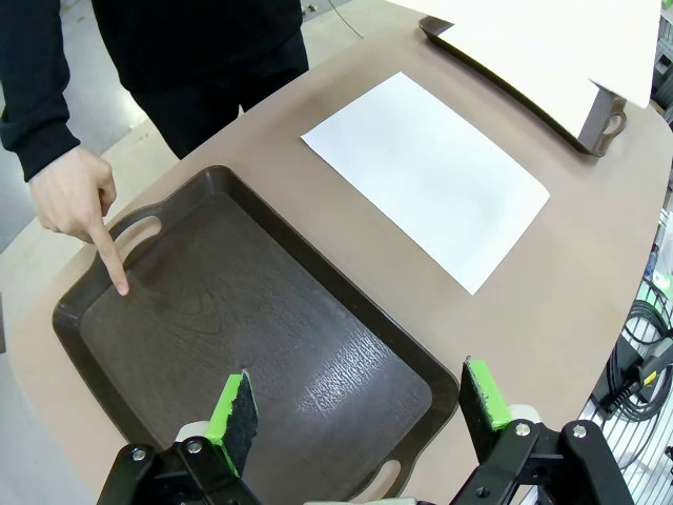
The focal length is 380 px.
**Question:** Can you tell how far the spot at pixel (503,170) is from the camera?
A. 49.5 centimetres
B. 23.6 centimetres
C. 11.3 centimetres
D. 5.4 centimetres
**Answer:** A. 49.5 centimetres

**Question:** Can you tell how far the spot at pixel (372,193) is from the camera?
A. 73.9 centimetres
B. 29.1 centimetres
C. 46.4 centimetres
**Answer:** C. 46.4 centimetres

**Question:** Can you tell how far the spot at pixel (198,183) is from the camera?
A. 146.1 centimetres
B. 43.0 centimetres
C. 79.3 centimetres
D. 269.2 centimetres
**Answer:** B. 43.0 centimetres

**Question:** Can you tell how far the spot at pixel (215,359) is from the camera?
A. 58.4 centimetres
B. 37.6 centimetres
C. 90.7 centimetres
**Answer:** B. 37.6 centimetres

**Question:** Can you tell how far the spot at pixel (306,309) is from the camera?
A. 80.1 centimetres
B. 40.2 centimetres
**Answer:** B. 40.2 centimetres

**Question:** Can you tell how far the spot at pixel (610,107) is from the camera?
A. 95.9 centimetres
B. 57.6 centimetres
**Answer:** B. 57.6 centimetres

